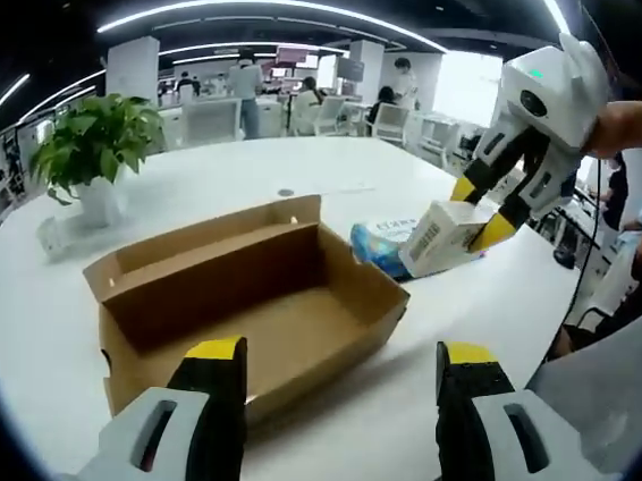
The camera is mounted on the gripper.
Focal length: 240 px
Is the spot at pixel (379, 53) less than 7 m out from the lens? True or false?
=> True.
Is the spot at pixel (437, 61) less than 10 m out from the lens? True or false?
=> True.
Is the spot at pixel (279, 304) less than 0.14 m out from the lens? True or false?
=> False.
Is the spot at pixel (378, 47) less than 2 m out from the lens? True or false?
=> False.
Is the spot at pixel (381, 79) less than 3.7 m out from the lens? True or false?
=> False.
